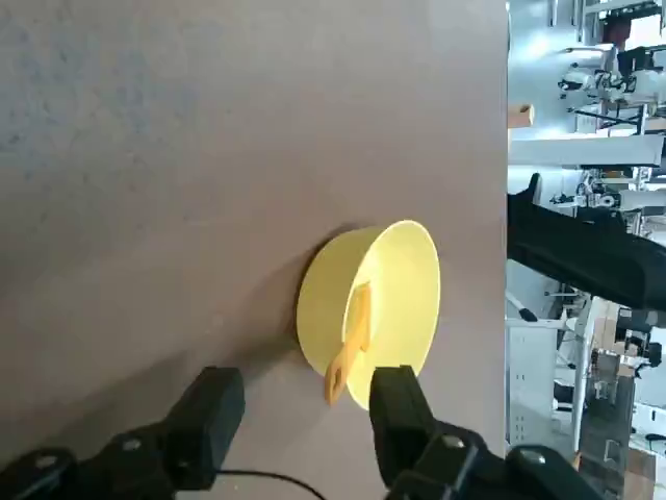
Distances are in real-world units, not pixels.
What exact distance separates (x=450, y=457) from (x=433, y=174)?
0.996 ft

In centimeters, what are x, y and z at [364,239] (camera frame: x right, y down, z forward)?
(1.6, -0.9, 22.5)

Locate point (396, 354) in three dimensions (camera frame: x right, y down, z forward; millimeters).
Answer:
(44, 72, 290)

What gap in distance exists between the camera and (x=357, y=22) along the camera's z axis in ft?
0.83

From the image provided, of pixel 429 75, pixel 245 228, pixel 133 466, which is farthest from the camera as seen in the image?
pixel 429 75

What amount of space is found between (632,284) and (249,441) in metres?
0.75

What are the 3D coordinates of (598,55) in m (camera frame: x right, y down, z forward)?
(2.741, -2.073, 4.164)

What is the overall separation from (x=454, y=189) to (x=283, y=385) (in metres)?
0.27

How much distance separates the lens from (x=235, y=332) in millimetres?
205

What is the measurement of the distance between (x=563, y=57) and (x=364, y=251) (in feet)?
14.97

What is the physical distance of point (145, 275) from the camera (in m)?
0.16

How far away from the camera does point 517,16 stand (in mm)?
2663

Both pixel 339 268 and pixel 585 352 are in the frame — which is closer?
pixel 339 268

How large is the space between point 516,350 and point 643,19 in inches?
169.12

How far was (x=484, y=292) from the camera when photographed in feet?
1.73

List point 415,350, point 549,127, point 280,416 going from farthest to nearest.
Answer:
point 549,127
point 415,350
point 280,416

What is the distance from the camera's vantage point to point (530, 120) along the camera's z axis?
1927mm

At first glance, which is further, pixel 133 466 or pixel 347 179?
pixel 347 179

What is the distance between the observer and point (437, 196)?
37.7 centimetres

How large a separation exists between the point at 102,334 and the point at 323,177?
145 millimetres

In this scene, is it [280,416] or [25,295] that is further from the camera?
[280,416]

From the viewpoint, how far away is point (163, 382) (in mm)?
176

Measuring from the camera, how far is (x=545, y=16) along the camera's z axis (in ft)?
10.37
